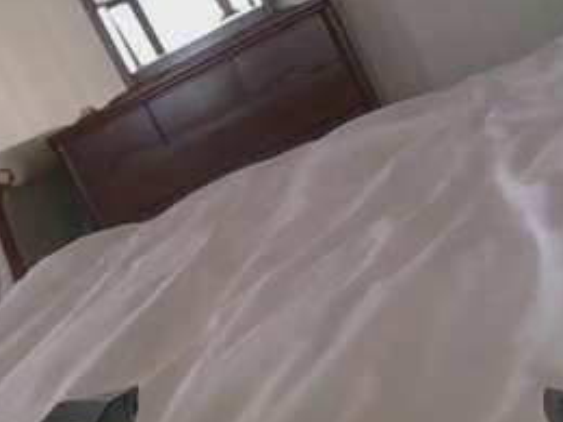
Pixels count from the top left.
Question: What is the depth value of the spot at <527, 24>?
Answer: ~3.18 m

Question: Is the spot at <401, 282> nearer than 0.3 m to the camera or not? (yes/no)
Answer: no

Question: Need the closer of the spot at <18, 29> and the spot at <29, 399> to the camera.
Answer: the spot at <29, 399>

Question: how far away is the spot at <401, 282> from the spot at <29, 399>
Answer: ~0.36 m

Question: From this vantage point, how far off is the spot at <538, 226>?
Answer: ~0.57 m

